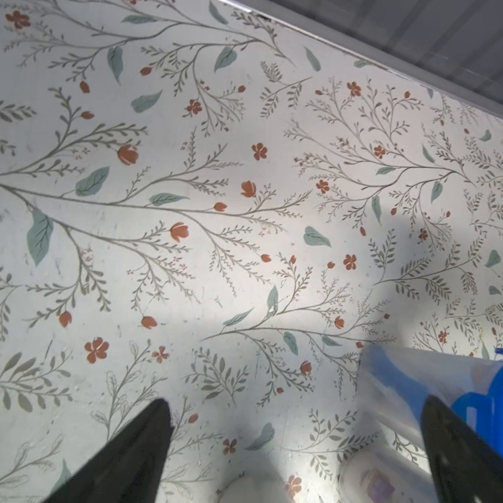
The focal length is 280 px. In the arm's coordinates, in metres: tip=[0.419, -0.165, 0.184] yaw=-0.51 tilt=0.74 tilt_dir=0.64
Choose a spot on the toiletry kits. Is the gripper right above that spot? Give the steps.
Toiletry kits: at (373, 480)
Going straight down, the gripper lands at: (225, 350)
Gap right in the picture ≈ 0.115 m
Gap up in the picture ≈ -0.096 m
Picture right, in the arm's axes = (cos(yaw), sin(yaw)) = (cos(-0.51), sin(-0.51)) = (0.873, -0.488)
Picture up, in the arm's axes = (-sin(yaw), cos(yaw)) = (0.488, 0.873)
Move = gap right × picture right + gap up × picture up = 0.115 × (0.873, -0.488) + (-0.096) × (0.488, 0.873) = (0.054, -0.140) m
New position = tip + move = (0.419, -0.165) + (0.054, -0.140) = (0.473, -0.305) m
Length of the move = √(0.054² + (-0.140)²) = 0.150 m
Lined up (within 0.02 m)? 0.150 ≥ 0.02, so no
